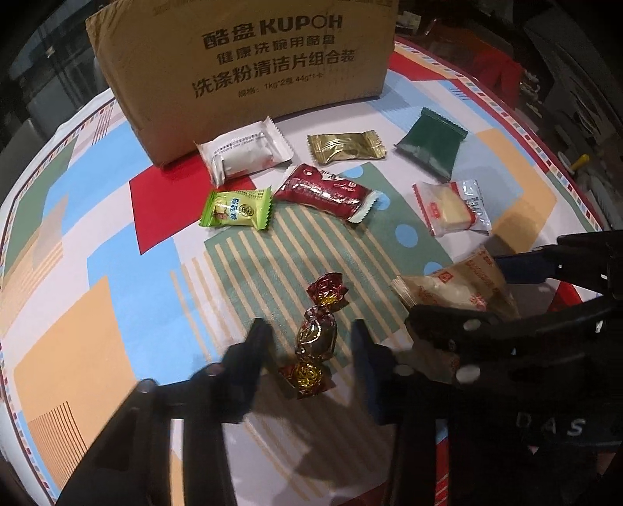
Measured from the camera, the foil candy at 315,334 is 0.107 metres away.
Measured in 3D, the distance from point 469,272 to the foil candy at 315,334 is 0.084 metres.
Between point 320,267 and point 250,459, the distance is 0.121 metres.
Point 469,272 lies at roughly 0.102 metres from the camera.
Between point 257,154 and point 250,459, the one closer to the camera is point 250,459.
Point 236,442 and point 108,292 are 0.135 metres apart.
